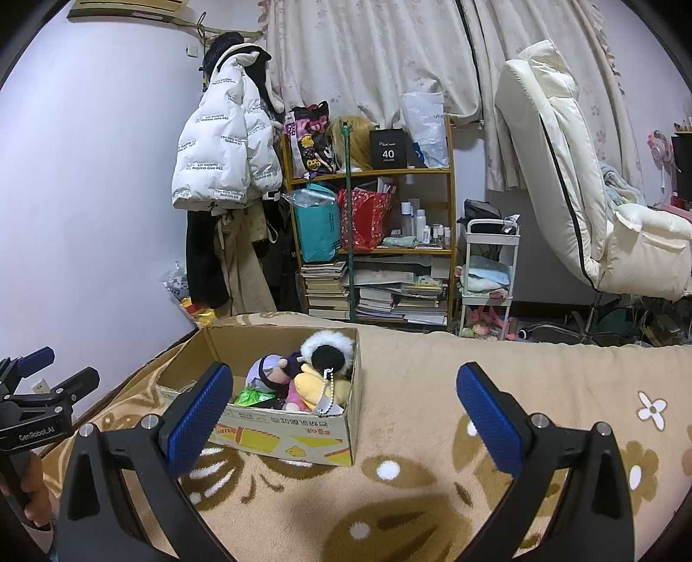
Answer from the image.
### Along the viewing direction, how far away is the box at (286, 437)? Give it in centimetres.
24.6

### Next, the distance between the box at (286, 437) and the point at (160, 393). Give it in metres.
0.170

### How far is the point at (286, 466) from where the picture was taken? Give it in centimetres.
27.0

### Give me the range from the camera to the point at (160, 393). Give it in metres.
0.256

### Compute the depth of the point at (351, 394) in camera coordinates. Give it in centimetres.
24.7

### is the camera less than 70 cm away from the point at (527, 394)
Yes.

